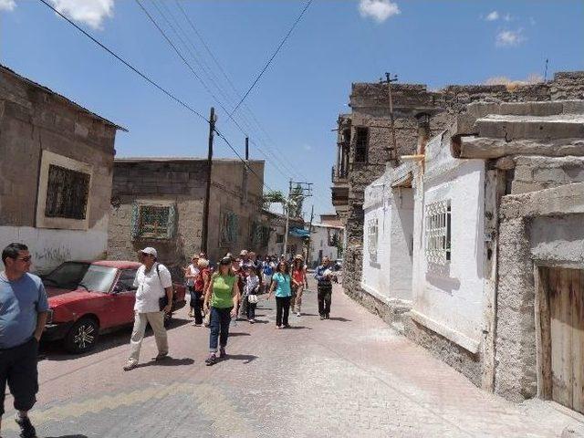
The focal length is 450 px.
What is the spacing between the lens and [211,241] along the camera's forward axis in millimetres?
18266

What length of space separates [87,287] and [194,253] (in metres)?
8.87

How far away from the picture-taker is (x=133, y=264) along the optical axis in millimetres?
8836

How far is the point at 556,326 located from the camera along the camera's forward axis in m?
4.70

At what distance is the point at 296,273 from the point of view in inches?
437

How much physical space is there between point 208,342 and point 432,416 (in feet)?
14.7

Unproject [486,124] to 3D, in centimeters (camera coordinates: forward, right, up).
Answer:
(544, 238, 115)

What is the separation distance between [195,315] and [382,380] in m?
5.14

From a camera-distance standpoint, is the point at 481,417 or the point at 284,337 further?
the point at 284,337

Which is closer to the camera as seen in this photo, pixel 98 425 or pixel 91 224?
pixel 98 425

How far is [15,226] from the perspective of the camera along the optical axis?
849 cm

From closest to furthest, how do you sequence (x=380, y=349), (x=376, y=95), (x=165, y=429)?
(x=165, y=429)
(x=380, y=349)
(x=376, y=95)

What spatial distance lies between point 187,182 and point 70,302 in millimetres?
10405

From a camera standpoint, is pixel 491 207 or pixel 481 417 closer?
pixel 481 417

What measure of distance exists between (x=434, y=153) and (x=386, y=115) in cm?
1305

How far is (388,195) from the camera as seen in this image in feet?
37.7

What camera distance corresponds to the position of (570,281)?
451 centimetres

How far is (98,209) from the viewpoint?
11.1 m

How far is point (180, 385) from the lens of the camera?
5449 mm

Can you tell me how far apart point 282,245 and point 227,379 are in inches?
1414

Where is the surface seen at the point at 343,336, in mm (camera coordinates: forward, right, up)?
(9023, 1044, -2374)

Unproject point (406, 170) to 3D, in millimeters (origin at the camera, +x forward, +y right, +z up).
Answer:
(9875, 2537, 1082)

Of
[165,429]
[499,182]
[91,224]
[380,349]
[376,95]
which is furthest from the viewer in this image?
[376,95]
